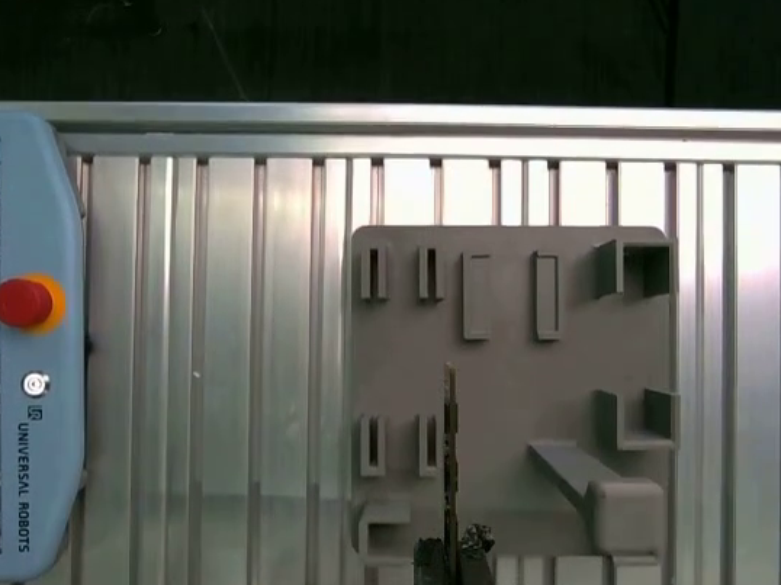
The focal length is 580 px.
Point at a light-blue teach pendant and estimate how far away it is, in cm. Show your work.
Pixel: (15, 347)
Edges: (17, 112), (17, 581)
Span in pixels = 581 - 112 = 469 px
Physical span ~ 29.0 cm
Depth = focal length * physical span / span in pixels = 580 * 29.0 / 469 = 35.9 cm
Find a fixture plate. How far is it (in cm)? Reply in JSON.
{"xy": [508, 404], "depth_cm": 37.6}
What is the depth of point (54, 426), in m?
0.350
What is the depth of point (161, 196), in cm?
38.6
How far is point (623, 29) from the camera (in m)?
1.199
